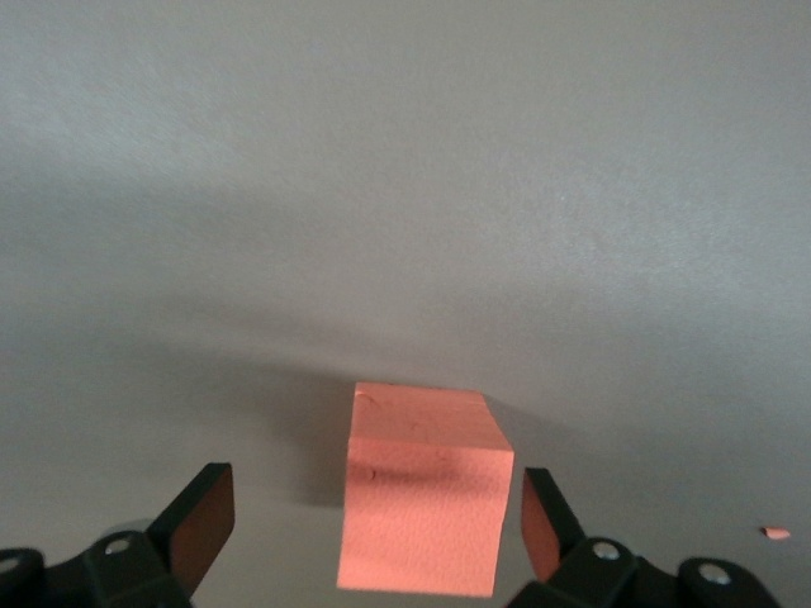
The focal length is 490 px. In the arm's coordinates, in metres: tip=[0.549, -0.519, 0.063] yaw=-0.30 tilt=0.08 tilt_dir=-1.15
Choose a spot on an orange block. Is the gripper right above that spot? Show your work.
Orange block: at (425, 508)
Going straight down, the gripper lands at: (378, 489)
Offset right in the picture ~ 0.015 m
Offset up in the picture ~ -0.008 m
Picture right, in the arm's axes = (cos(yaw), sin(yaw)) = (cos(-0.30), sin(-0.30)) = (0.955, -0.296)
Picture up, in the arm's axes = (-sin(yaw), cos(yaw)) = (0.296, 0.955)
Move = offset right * picture right + offset up * picture up = 0.015 * (0.955, -0.296) + (-0.008) * (0.296, 0.955) = (0.012, -0.012) m
Target = tip + move = (0.549, -0.519) + (0.012, -0.012) = (0.561, -0.531) m
Length of the move = sqrt(0.012**2 + (-0.012)**2) = 0.017 m
Lined up (within 0.02 m)? 0.017 < 0.02, so yes
